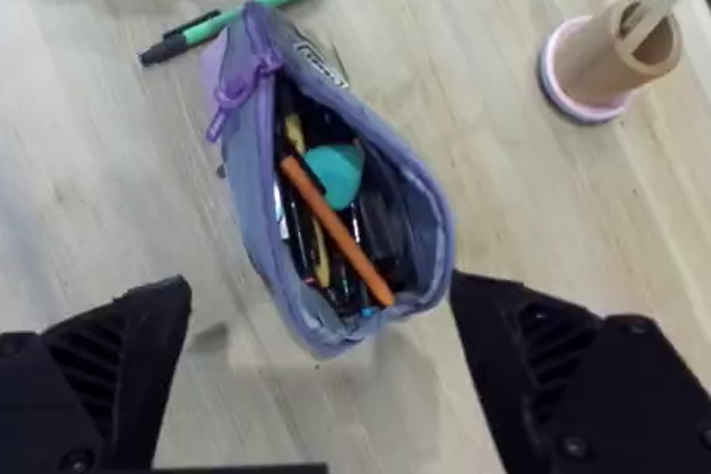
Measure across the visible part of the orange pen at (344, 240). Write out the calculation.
Physical size ≈ 11.1 cm
Endpoints: (284, 158), (390, 303)
Size in the image = √((390 − 284)² + (303 − 158)²) = 180 px
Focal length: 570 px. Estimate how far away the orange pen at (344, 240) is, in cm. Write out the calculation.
Distance from the camera = focal length × physical size / size in the image = 570 × 11.1 / 180 = 35.1 cm
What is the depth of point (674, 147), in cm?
45.2
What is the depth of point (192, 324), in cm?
37.3
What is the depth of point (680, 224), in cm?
44.5
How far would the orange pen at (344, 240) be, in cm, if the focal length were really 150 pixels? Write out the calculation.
Distance from the camera = focal length × physical size / size in the image = 150 × 11.1 / 180 = 9.2 cm
